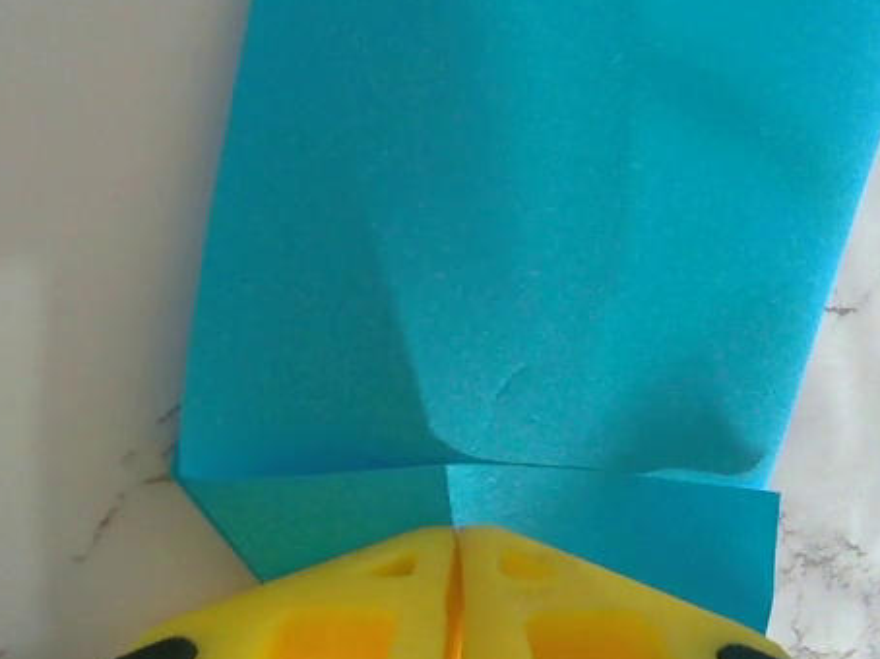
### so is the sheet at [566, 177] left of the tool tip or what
No.

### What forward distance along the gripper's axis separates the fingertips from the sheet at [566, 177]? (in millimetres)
That'd be 17 millimetres.

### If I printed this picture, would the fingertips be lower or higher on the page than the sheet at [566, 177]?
In the picture, the fingertips appear lower than the sheet at [566, 177].

